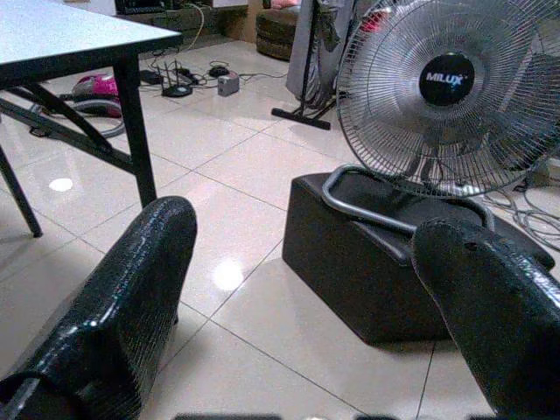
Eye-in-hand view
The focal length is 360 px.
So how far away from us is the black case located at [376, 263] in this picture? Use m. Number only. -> 0.800
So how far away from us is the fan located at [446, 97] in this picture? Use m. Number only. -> 0.669
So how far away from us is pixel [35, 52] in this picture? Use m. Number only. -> 0.396
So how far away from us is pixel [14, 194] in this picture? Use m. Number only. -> 0.984
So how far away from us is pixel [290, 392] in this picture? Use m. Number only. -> 0.816
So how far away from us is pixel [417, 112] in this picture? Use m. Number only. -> 0.707
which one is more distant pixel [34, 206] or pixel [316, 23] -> pixel [316, 23]
